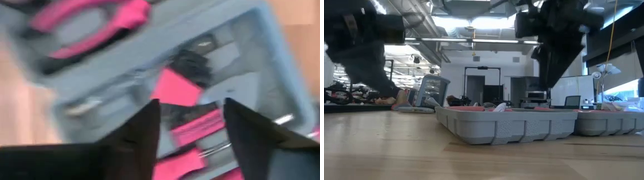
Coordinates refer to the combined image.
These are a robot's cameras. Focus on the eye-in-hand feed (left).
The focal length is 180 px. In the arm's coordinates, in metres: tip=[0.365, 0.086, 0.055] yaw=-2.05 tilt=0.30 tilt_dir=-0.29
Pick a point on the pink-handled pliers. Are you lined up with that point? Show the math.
Pink-handled pliers: pixel (129, 15)
Spot straight below the gripper: (193, 98)
Offset right in the image ≈ -0.052 m
Offset up in the image ≈ 0.068 m
Image right, in the arm's axes = (cos(yaw), sin(yaw)) = (cos(-2.05), sin(-2.05)) = (-0.461, -0.887)
Image up, in the arm's axes = (-sin(yaw), cos(yaw)) = (0.887, -0.461)
Move = offset right × image right + offset up × image up = -0.052 × (-0.461, -0.887) + 0.068 × (0.887, -0.461) = (0.084, 0.015) m
New position = tip + move = (0.365, 0.086) + (0.084, 0.015) = (0.449, 0.101) m
Distance to move = √(0.084² + 0.015²) = 0.085 m
Lined up (within 0.02 m)? 0.085 ≥ 0.02, so no
